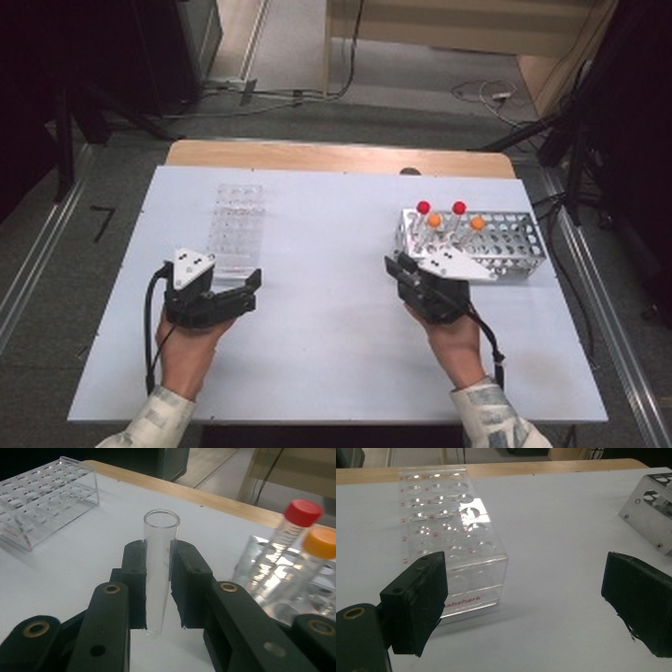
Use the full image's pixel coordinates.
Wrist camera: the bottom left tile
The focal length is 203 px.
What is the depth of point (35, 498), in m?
0.27
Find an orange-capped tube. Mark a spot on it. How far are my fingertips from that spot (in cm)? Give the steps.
Where the fingertips would meet: pixel (159, 575), depth ≈ 11.2 cm
Orange-capped tube: pixel (318, 548), depth ≈ 12.5 cm
Forward = object depth - fingertip depth = 12.5 - 11.2 = 1.3 cm
Right of the fingertips ≈ 10.0 cm
Down from the fingertips ≈ -1.6 cm
Total distance = √(forward² + right² + down²) = √(1.3² + 10.0² + (-1.6)²) = 10.2 cm
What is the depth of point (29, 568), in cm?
27.0
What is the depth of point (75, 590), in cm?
24.8
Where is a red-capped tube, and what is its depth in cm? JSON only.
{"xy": [295, 527], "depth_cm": 14.5}
